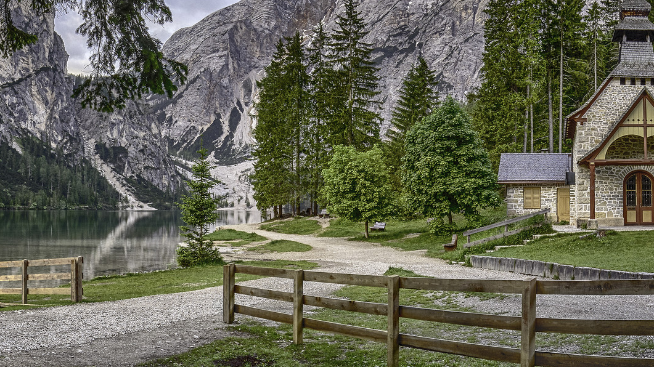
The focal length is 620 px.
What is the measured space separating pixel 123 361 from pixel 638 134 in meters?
32.9

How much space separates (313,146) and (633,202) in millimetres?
31416

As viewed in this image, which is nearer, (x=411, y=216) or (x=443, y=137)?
(x=443, y=137)

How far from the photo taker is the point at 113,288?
2229cm

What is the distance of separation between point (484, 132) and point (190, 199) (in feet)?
103

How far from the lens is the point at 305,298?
30.0 ft

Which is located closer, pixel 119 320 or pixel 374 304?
pixel 374 304

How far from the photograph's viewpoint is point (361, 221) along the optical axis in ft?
141

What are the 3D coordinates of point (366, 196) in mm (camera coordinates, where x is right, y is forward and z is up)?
(2726, 42442, -894)

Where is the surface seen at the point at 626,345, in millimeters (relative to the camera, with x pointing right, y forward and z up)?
(4409, 9077, -2376)

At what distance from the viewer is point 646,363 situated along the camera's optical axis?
220 inches

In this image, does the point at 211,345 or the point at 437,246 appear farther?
the point at 437,246

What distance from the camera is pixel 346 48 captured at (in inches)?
2240

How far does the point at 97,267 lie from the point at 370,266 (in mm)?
20199

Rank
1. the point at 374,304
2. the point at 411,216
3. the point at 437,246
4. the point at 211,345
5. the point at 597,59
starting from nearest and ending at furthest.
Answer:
the point at 374,304 < the point at 211,345 < the point at 437,246 < the point at 411,216 < the point at 597,59

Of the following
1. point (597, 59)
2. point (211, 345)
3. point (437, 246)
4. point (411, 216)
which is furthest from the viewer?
point (597, 59)

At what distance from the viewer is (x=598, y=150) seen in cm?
3392

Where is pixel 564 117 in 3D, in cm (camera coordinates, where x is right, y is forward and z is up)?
(2070, 5355, 578)

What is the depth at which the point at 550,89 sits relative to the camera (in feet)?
150

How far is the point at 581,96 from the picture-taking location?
53734 mm

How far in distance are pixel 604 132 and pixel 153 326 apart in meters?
32.2

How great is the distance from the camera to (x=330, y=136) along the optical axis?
55.3m

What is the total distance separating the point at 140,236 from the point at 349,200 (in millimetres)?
39102
